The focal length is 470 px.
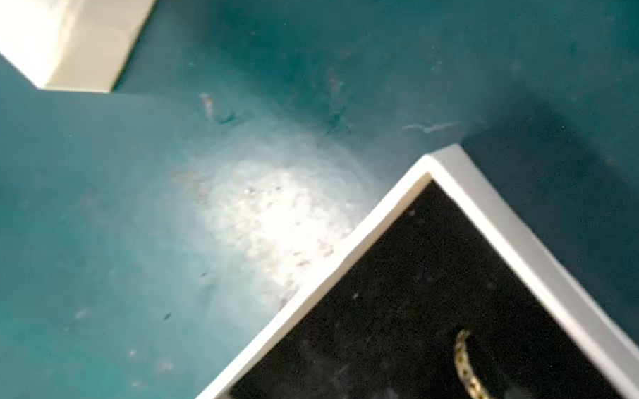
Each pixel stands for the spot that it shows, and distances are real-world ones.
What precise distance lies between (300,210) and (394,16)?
5.6 centimetres

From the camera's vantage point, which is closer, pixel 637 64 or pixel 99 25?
pixel 637 64

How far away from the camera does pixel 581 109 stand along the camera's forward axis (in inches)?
4.06

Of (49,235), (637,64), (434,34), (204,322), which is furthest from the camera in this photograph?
(49,235)

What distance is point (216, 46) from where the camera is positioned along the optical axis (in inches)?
5.77

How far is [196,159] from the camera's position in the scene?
154 millimetres

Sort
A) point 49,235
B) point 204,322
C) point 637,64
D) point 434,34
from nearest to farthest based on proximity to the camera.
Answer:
point 637,64
point 434,34
point 204,322
point 49,235

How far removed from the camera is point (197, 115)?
0.152m

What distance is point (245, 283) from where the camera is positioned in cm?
15.0

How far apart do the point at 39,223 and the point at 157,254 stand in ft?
0.149

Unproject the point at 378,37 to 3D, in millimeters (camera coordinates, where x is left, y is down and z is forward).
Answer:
(-16, -40, 124)

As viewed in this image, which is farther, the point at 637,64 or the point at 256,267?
the point at 256,267

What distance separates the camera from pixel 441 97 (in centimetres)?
11.8

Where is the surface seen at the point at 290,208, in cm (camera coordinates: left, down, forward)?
(0.7, 0.2, 14.1)

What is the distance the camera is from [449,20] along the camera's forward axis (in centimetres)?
11.5

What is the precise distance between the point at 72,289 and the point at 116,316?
0.018 meters

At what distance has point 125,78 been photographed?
162 mm

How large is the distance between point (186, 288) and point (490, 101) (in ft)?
0.343

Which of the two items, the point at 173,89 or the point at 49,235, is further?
the point at 49,235

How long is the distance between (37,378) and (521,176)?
170 mm

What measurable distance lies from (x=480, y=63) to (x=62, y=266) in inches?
5.75

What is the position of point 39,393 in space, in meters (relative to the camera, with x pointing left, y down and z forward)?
(0.088, 0.059, 0.190)

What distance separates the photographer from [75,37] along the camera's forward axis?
139 millimetres
